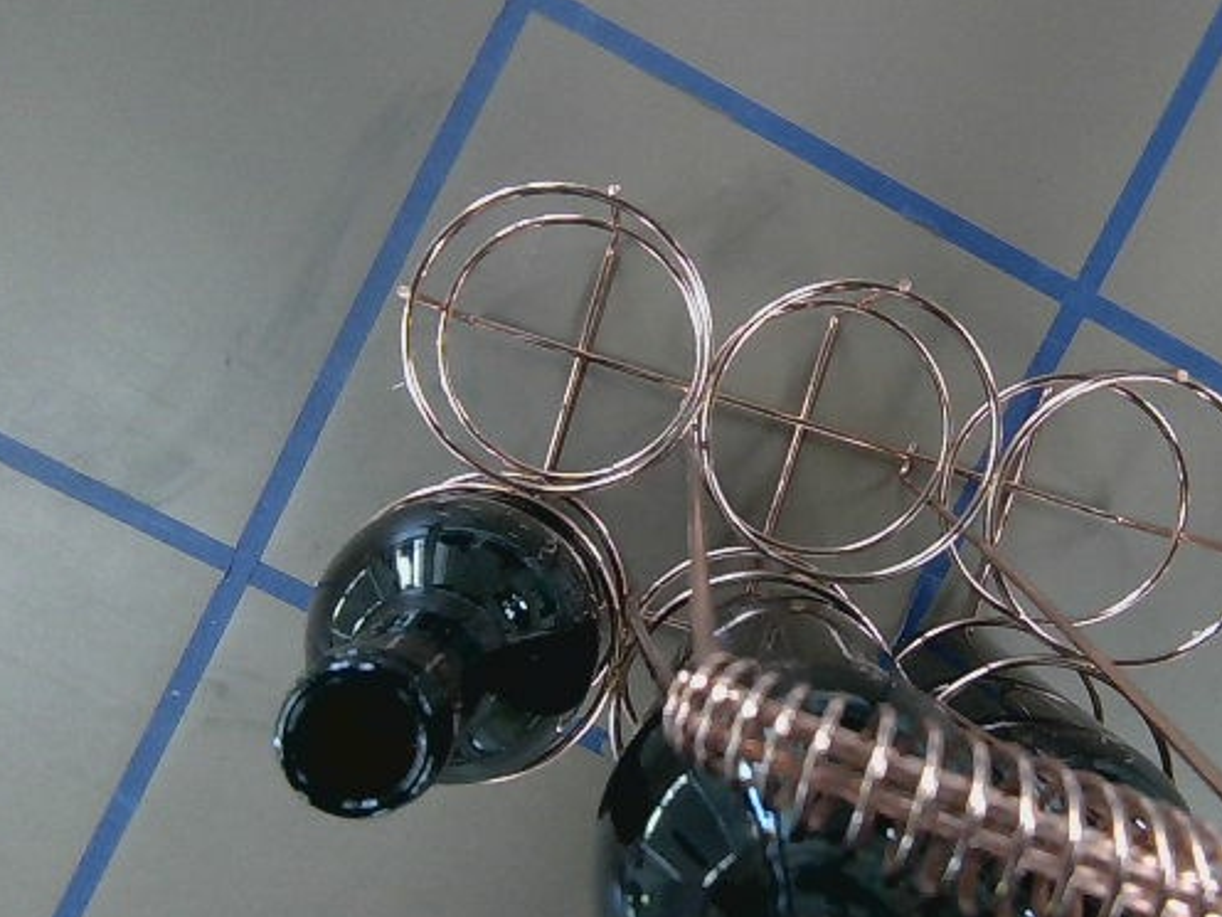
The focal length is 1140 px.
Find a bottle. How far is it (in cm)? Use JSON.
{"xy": [457, 627], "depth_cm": 23.9}
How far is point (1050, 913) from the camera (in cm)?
12.8
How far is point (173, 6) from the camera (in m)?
0.41
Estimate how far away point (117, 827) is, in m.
0.44
